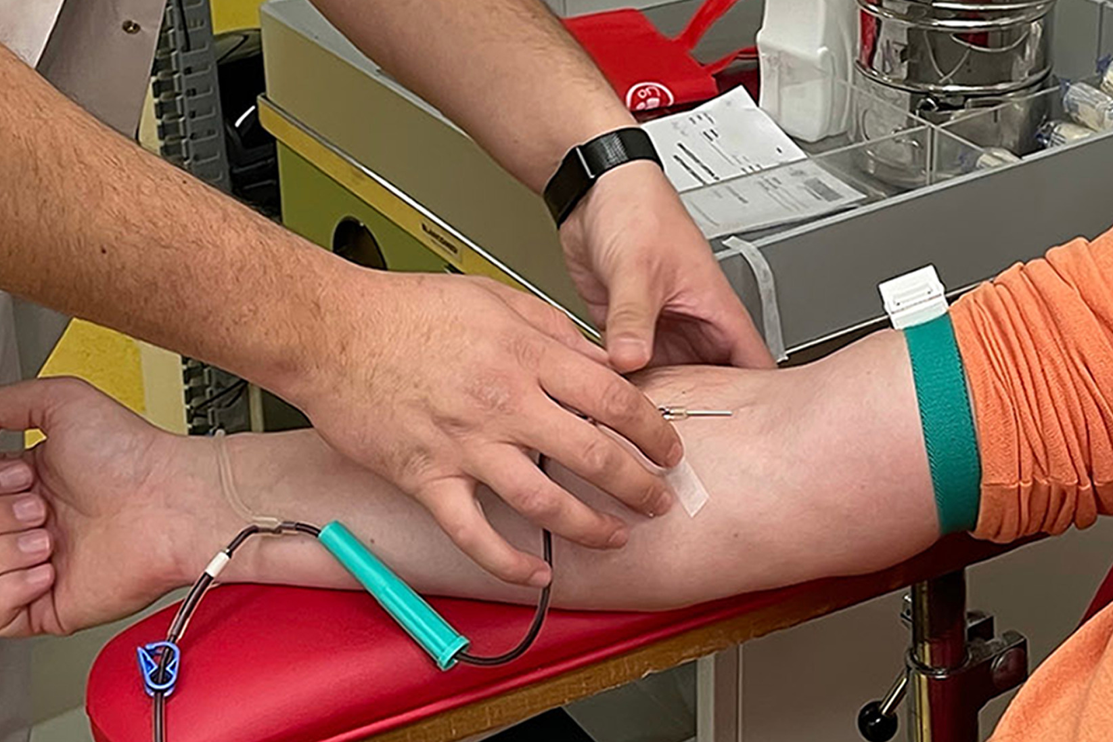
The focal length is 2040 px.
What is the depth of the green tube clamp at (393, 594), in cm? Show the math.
Endpoints: (323, 524), (458, 658)
Real size ≈ 10.0 cm
Apparent size = √((458 − 323)² + (658 − 524)²) = 190 px
Depth = focal length × real size ÷ apparent size = 2040 × 10.0 ÷ 190 = 107.4 cm
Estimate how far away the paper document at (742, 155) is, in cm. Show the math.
Endpoints: (644, 126), (865, 199)
Real size ≈ 18.5 cm
Apparent size = √((865 − 644)² + (199 − 126)²) = 233 px
Depth = focal length × real size ÷ apparent size = 2040 × 18.5 ÷ 233 = 162.0 cm
